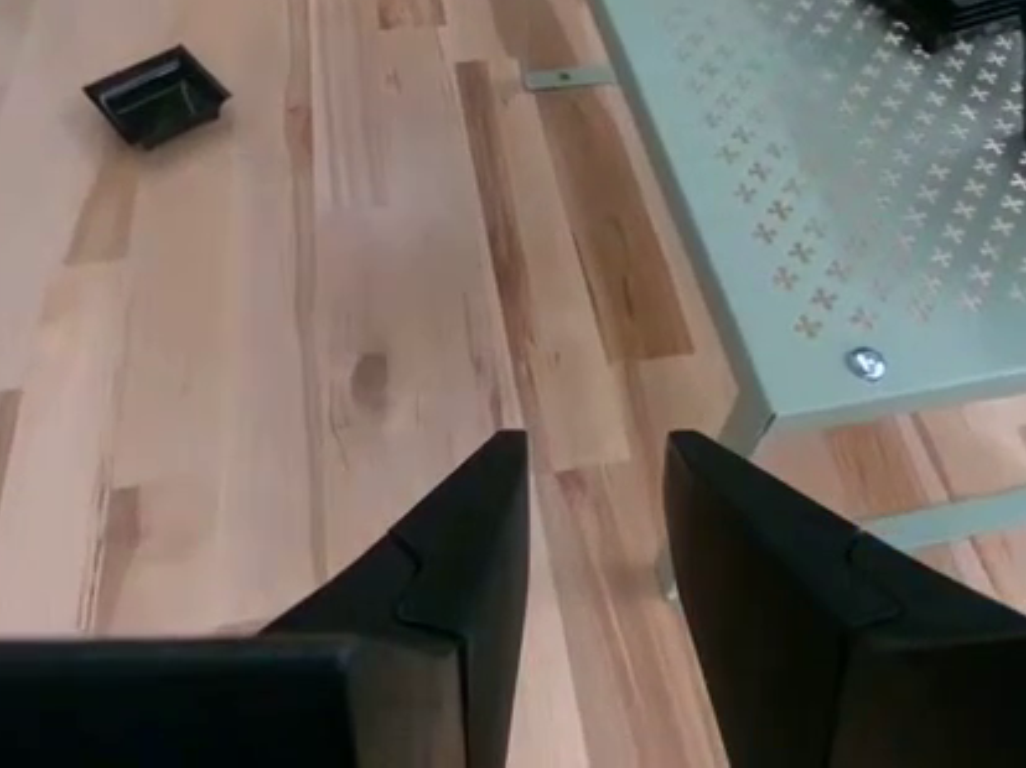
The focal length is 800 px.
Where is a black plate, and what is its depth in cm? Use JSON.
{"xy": [159, 97], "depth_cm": 45.1}
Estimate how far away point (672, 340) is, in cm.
38.7
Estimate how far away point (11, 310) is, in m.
0.38
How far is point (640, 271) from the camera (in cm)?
41.1
